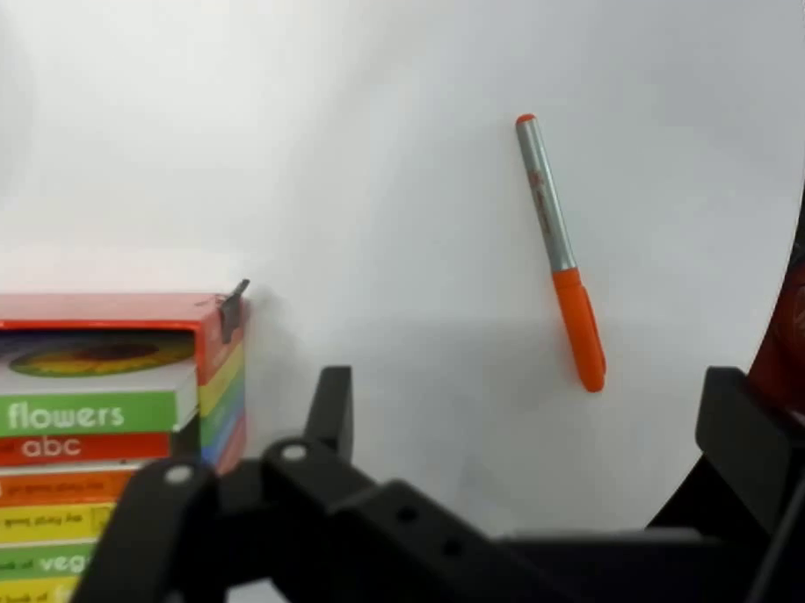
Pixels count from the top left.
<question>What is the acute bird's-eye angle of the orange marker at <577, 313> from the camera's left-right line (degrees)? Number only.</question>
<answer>72</answer>
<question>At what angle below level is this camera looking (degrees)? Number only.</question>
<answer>82</answer>
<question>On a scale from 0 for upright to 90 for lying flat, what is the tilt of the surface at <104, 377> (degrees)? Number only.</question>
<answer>3</answer>
